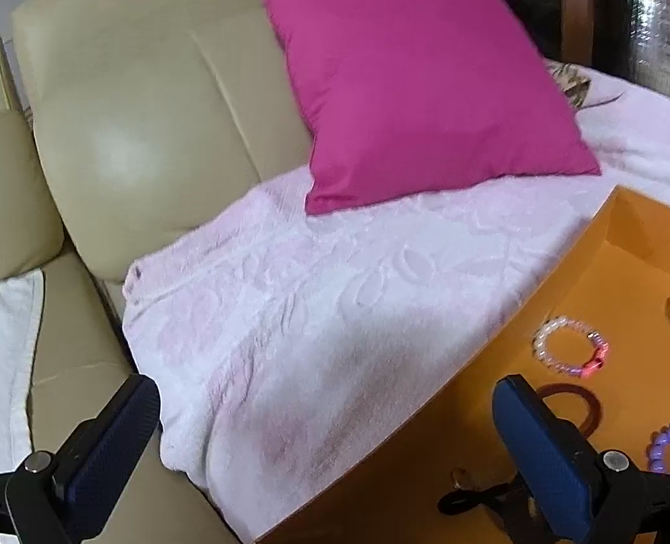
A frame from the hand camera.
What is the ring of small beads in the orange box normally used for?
Wearing on the wrist as jewellery
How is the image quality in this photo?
The scene is bright enough to see clearly, but fine details look a little soft.
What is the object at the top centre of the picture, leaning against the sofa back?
A bright pink pillow
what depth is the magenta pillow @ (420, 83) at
I'd say 363 millimetres.
